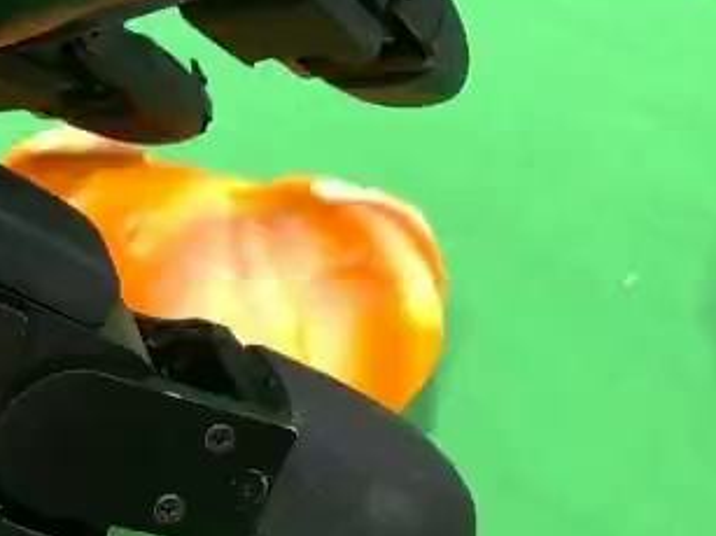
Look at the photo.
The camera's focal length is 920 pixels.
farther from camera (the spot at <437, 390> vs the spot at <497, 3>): spot at <497, 3>
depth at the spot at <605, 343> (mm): 232
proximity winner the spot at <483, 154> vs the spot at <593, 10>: spot at <483, 154>
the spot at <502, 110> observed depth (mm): 333
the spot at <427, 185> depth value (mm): 280
